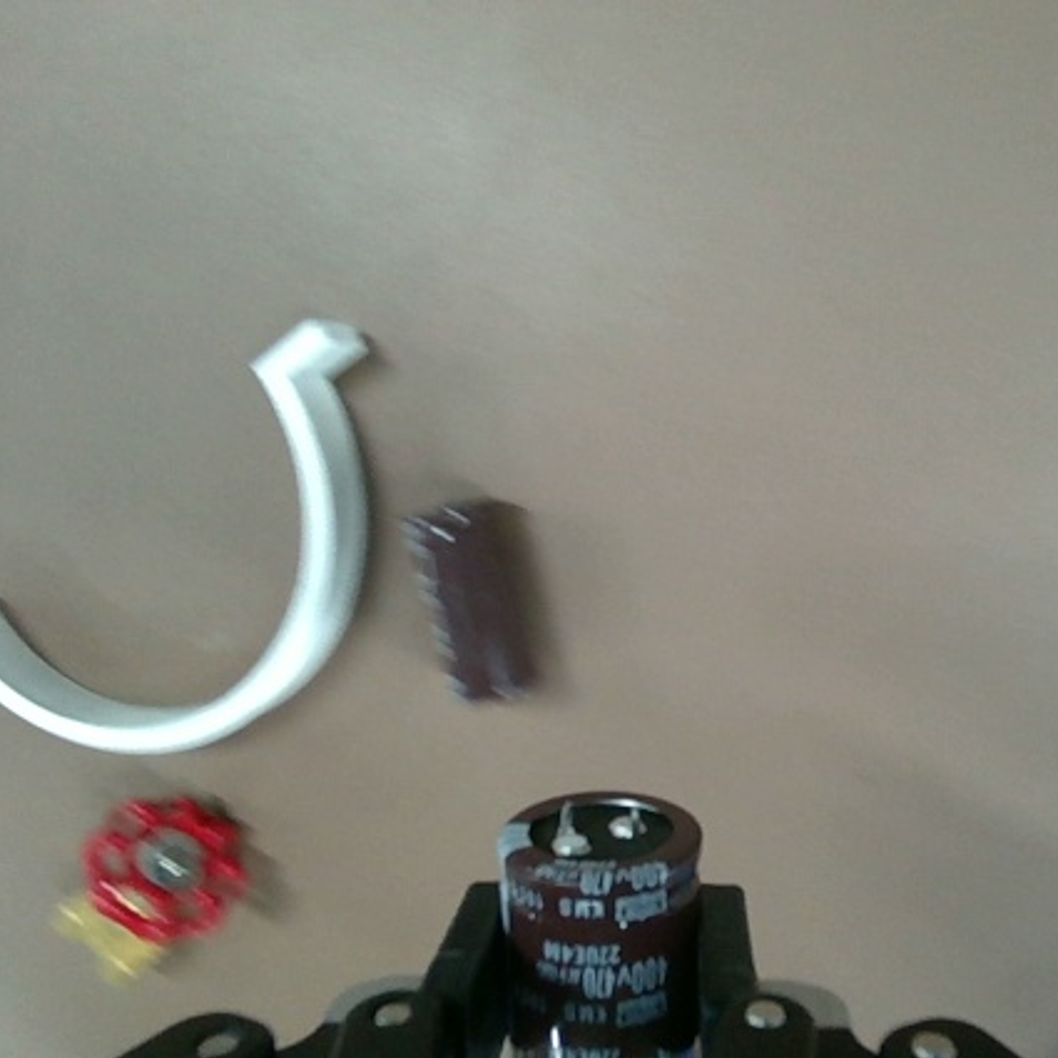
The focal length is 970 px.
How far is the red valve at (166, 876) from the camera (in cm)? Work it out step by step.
Physical span ≈ 4.8 cm
Edges: (155, 801), (177, 939)
Apparent span = √((177 − 155)² + (939 − 801)²) = 140 px
Depth = focal length × physical span / apparent span = 970 × 4.8 / 140 = 33.3 cm
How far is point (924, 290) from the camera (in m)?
0.283
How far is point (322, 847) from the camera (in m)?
0.349
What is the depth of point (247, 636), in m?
0.337
